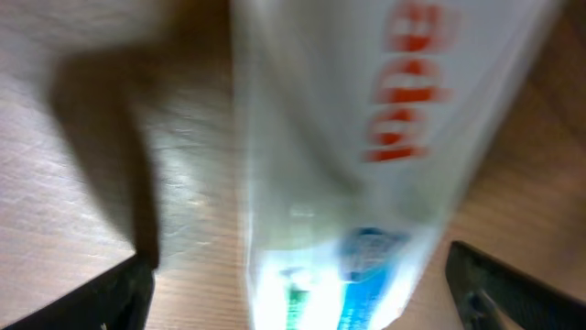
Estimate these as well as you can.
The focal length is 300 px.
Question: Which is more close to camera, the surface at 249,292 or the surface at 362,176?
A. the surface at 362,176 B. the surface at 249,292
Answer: A

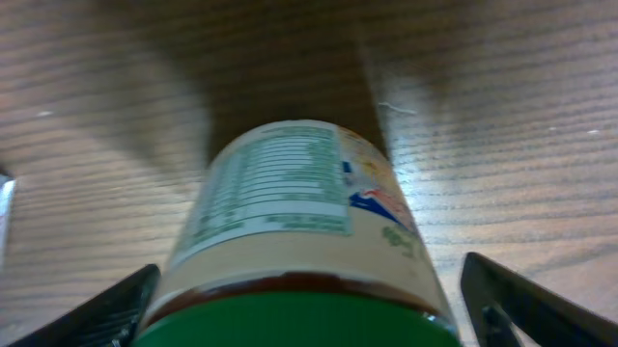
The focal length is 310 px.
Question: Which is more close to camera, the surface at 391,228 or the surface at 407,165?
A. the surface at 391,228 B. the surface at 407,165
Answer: A

